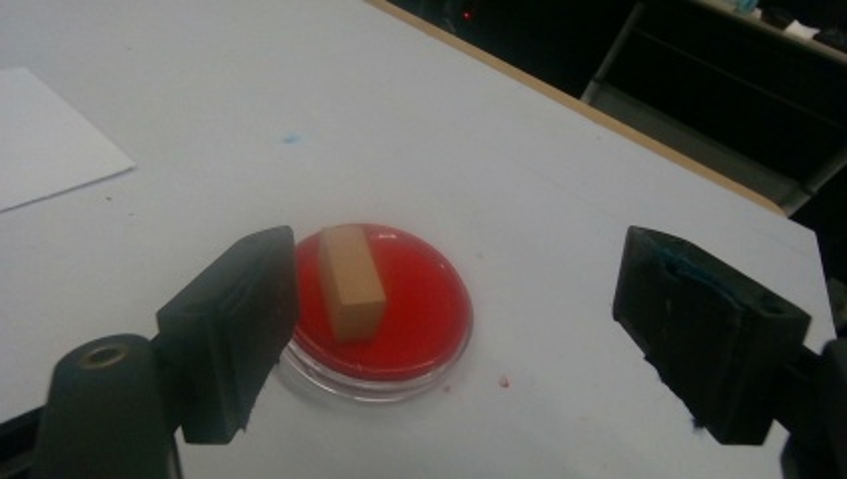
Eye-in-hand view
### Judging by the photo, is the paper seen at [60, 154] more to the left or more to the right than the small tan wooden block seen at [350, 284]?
Left

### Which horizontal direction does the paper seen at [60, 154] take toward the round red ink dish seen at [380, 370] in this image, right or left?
Right

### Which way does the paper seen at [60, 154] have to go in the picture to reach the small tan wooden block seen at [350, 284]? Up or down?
Down

